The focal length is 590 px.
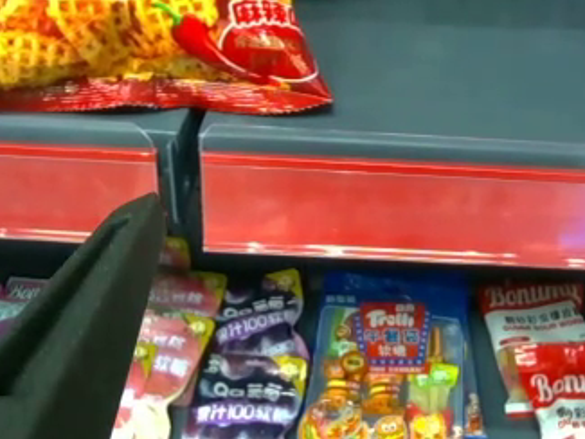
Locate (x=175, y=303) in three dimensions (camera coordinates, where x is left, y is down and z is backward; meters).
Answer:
(0.112, 0.082, -0.585)

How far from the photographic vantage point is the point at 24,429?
7.4 cm

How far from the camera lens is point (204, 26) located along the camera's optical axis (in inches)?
8.09

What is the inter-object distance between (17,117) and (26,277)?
467 millimetres

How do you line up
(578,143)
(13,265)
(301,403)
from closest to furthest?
1. (578,143)
2. (301,403)
3. (13,265)

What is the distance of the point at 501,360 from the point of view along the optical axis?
52.4cm

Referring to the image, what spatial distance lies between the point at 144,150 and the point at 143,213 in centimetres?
10.1

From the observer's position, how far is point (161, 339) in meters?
0.549

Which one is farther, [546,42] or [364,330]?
[364,330]

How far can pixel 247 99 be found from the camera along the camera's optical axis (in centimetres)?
22.0

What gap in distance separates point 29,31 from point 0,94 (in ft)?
0.096

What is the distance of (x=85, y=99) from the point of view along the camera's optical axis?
0.223 metres

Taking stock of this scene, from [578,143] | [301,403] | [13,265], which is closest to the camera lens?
[578,143]

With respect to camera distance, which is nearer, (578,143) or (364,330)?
(578,143)

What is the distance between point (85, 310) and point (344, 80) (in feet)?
0.551

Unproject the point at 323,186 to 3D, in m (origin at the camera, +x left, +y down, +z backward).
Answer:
(-0.011, -0.011, -0.204)

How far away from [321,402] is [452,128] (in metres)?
0.339

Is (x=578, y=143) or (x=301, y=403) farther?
(x=301, y=403)

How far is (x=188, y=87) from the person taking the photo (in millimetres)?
222

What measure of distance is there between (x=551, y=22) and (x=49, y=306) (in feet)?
0.869

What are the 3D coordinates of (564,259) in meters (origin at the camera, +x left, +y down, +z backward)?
(-0.096, 0.015, -0.201)

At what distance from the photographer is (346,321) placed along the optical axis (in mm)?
540

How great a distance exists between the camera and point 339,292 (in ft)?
1.850
